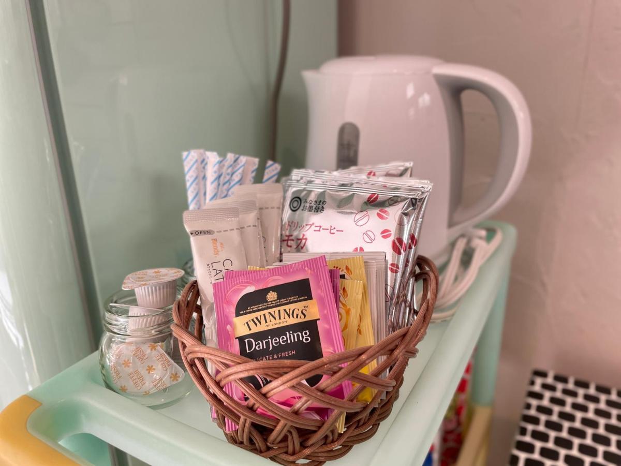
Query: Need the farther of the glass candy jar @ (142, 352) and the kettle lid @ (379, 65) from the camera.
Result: The kettle lid lies farther out.
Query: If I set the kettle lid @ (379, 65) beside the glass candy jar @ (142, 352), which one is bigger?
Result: The kettle lid.
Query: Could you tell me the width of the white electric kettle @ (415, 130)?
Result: It measures about 196 millimeters.
